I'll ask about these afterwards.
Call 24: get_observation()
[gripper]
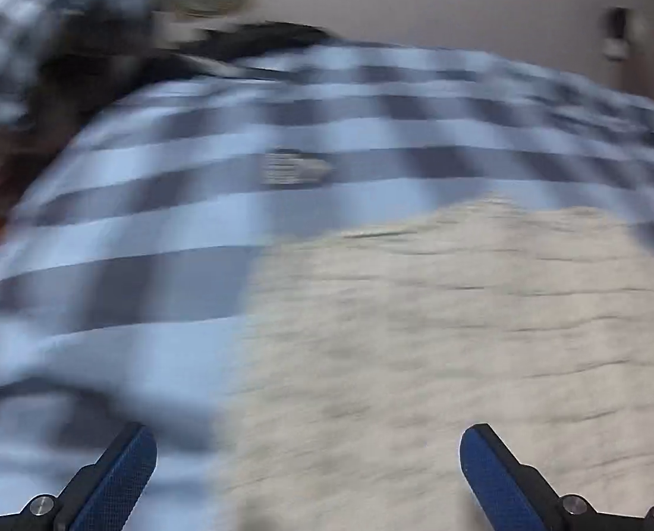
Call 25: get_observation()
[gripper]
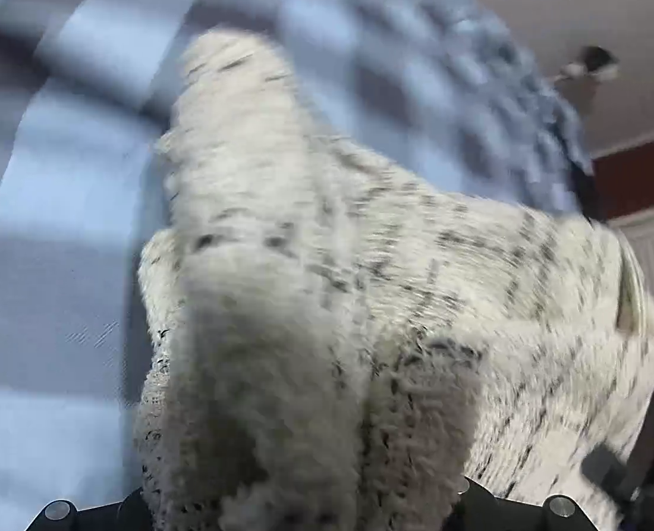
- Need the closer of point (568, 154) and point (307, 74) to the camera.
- That would be point (307, 74).
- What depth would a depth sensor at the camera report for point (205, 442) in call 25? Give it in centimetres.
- The camera is 6.6 cm from point (205, 442) in call 25.
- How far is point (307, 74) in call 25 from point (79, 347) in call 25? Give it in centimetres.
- Roughly 24.5 cm in a straight line.
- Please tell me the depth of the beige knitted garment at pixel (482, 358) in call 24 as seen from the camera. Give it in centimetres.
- It's 17.4 cm away.
